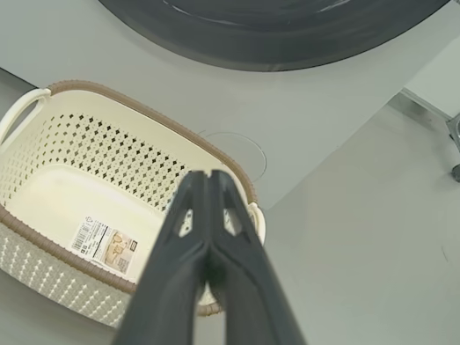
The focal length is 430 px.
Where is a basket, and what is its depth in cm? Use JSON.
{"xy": [83, 172], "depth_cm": 58.3}
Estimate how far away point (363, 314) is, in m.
0.675
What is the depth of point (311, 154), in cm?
59.2
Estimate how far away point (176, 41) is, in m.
0.480
